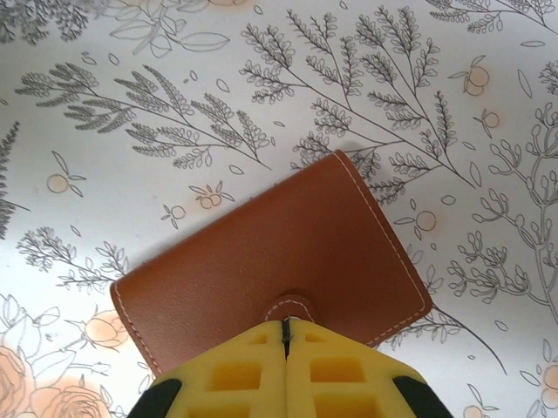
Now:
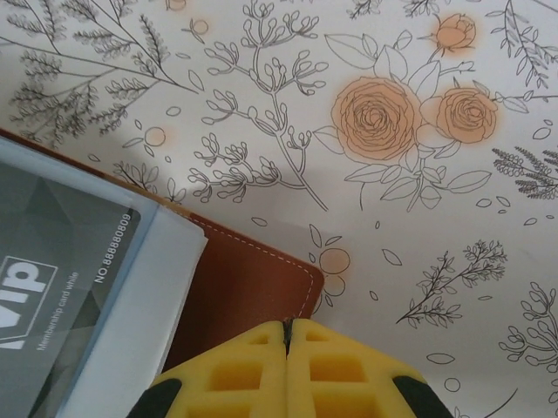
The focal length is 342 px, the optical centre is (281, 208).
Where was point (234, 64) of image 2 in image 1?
[514, 167]
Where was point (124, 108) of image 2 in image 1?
[403, 184]
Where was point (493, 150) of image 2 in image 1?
out of view
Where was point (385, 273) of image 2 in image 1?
out of view
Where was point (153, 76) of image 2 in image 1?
[436, 158]
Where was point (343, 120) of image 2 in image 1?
out of view
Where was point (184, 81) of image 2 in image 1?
[464, 172]
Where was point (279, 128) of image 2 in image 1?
[540, 242]
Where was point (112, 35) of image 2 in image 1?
[406, 104]
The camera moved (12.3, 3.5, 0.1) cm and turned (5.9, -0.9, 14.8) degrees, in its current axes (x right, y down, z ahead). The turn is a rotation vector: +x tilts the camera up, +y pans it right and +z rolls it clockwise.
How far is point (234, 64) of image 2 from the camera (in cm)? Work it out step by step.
Match in image 1: (514, 167)
Lens distortion: small
Corrected for the turn = (514, 167) rotated by (-5.9, 0.9, -14.8) degrees = (504, 143)
Disparity in x = 504 - 234 = 270 px
Pixels from centre = 504 - 281 = 223 px
Depth = (focal length × move right - pixels from centre × move ahead) / disparity = (342 × 12.3 - 223 × 0.1) / 270 = (4206.6 - 22.3) / 270 = 4184.3 / 270 = 15.5 cm
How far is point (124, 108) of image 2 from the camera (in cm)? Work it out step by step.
Match in image 1: (403, 184)
Lens distortion: small
Corrected for the turn = (403, 184) rotated by (-5.9, 0.9, -14.8) degrees = (403, 188)
Disparity in x = 403 - 124 = 279 px
Pixels from centre = 403 - 281 = 122 px
Depth = (focal length × move right - pixels from centre × move ahead) / disparity = (342 × 12.3 - 122 × 0.1) / 279 = (4206.6 - 12.2) / 279 = 4194.4 / 279 = 15.0 cm
